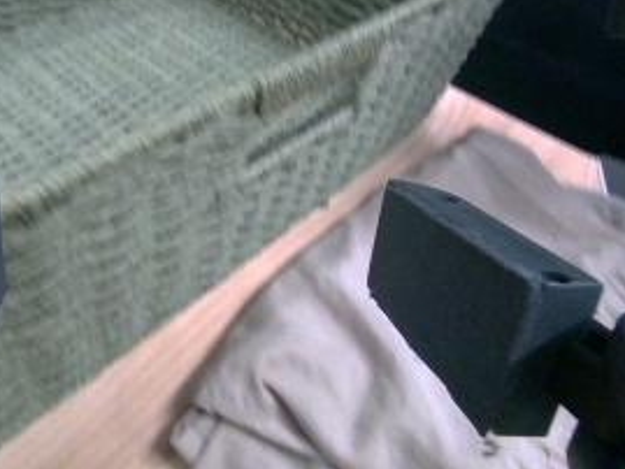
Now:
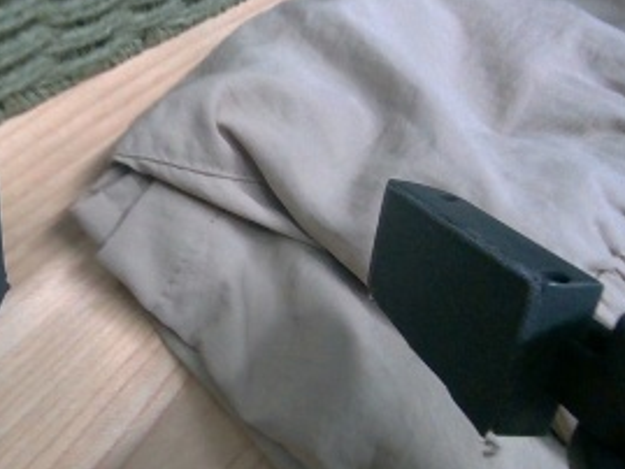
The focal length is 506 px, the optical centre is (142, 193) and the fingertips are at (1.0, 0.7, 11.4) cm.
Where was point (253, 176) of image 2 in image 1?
[289, 420]
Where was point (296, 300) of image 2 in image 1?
out of view
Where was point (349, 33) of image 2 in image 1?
[348, 298]
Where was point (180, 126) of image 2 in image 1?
[238, 384]
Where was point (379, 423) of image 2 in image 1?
out of view
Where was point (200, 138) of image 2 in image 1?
[253, 393]
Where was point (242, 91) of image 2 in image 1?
[279, 361]
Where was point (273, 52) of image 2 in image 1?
[297, 314]
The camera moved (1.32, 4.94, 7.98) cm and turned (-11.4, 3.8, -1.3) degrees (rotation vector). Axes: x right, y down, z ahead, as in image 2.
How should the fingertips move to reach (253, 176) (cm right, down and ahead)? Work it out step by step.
Same point in image 1: (289, 420)
Lens distortion: small
With the camera's turn undone = (289, 420) rotated by (11.4, -3.8, 1.3) degrees = (241, 308)
Parallax in y = 308 - 176 = 132 px
Pixels from centre = 308 - 193 = 115 px
Depth = (focal length · move down - pixels from centre · move ahead) / parallax = (506 · 4.94 - 115 · 7.98) / 132 = (2499.64 - 917.7) / 132 = 1581.94 / 132 = 12.0 cm
Right of the camera = (x - centre x) · depth / focal length = (253 - 142) · 12.0 / 506 = 2.6 cm
Down from the camera = (y - centre y) · depth / focal length = (176 - 193) · 12.0 / 506 = -0.4 cm
Offset = (right, down, depth) - fingertips = (2.6, -0.4, 12.0) - (1.0, 0.7, 11.4) = (1.6, -1.1, 0.6) cm
Between the fingers? maybe
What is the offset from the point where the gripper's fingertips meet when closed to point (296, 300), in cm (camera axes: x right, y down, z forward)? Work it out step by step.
Same point in image 1: out of view, so can't triangulate
Estimated depth ≈ 11.3 cm
Right of the camera = (x - centre x) · depth / focal length = (296 - 142) · 11.3 / 506 = 3.4 cm
Down from the camera = (y - centre y) · depth / focal length = (300 - 193) · 11.3 / 506 = 2.4 cm
Offset = (right, down, depth) - fingertips = (3.4, 2.4, 11.3) - (1.0, 0.7, 11.4) = (2.4, 1.7, -0.1) cm
Between the fingers? maybe
